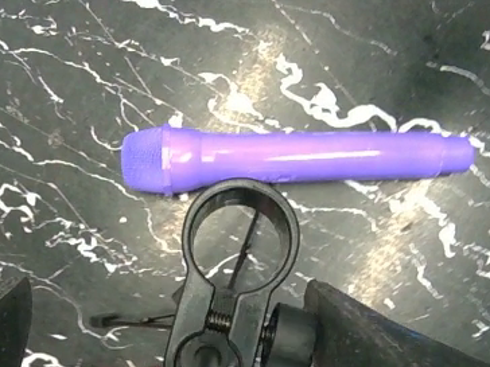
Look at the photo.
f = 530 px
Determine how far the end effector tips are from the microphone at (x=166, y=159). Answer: I estimate 20.7 cm.
